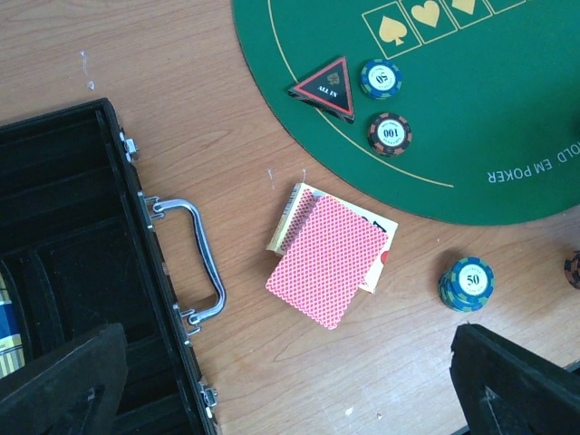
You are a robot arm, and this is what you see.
(1) Specify the displacement of the fingertips to the triangle marker @ 324,90, resolved along the gripper's left-right, up-down and forward-back axes. Measure in centimetres.
Solution: 3.3 centimeters right, 4.2 centimeters up, 28.0 centimeters forward
(2) Would the gripper still be short of the black case @ 83,267 after advancing 30 centimeters in the direction it points?
Solution: no
(3) The black case @ 83,267 is on the left or the right of the end effector?
Solution: left
